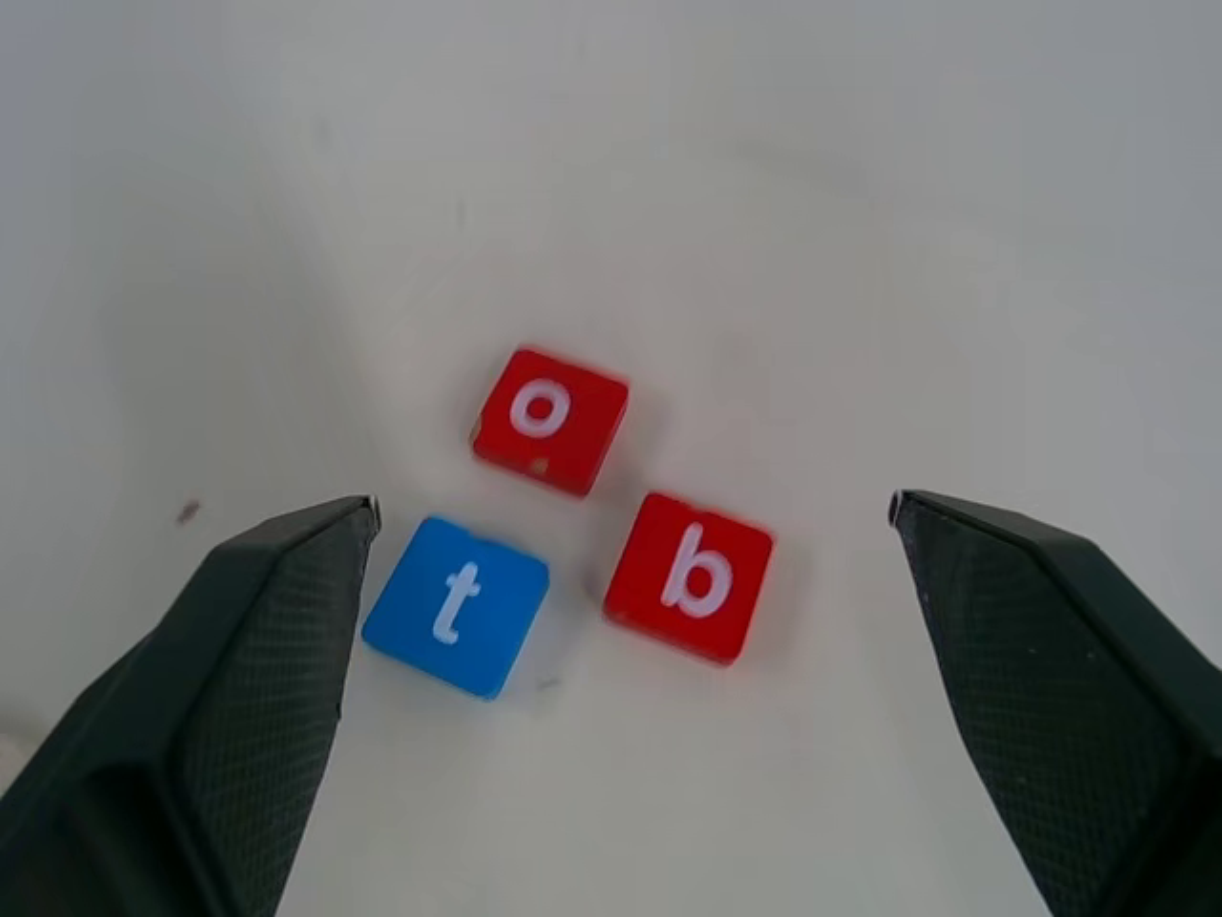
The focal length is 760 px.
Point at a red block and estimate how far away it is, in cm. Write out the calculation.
Position in the image: (690, 574)
Endpoints: (625, 551), (755, 601)
Span in the image = √((755 - 625)² + (601 - 551)²) = 139 px
True span ≈ 3.1 cm
Depth = focal length · true span / span in the image = 760 · 3.1 / 139 = 16.9 cm
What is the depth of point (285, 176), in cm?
23.2
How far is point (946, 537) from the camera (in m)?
0.09
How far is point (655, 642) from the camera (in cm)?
17.4
